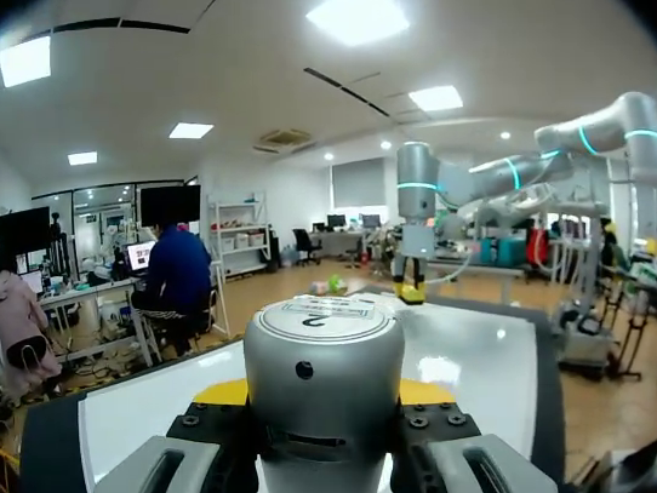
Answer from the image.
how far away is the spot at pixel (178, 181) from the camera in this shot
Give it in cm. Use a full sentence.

Seen from the camera, the spot at pixel (178, 181) lies at a depth of 509.5 cm.

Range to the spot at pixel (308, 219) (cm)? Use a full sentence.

The estimated depth of the spot at pixel (308, 219) from the camera is 618.2 cm.

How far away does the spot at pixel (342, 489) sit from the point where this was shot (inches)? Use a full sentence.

The spot at pixel (342, 489) lies at roughly 2.4 in from the camera.

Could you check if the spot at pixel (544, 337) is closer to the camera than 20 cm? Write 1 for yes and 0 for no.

0

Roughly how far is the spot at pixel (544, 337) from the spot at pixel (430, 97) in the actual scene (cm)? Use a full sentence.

A straight line from the spot at pixel (544, 337) to the spot at pixel (430, 97) would be 322.8 cm long.

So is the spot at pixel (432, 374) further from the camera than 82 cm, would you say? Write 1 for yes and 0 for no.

0

